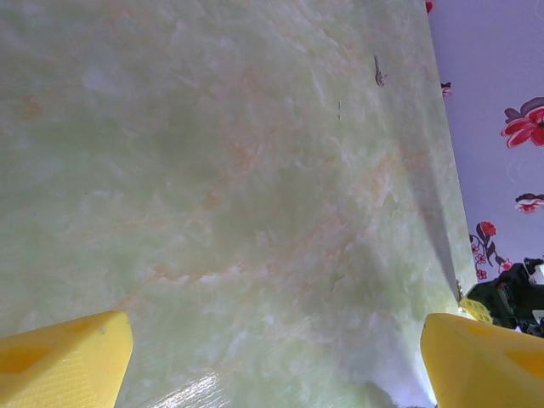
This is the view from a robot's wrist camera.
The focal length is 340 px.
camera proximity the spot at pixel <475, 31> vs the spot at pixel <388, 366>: the spot at pixel <388, 366>
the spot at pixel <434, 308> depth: 49 cm
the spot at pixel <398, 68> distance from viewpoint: 52 cm
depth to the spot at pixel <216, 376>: 23 cm
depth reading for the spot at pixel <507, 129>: 61 cm
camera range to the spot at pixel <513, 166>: 61 cm
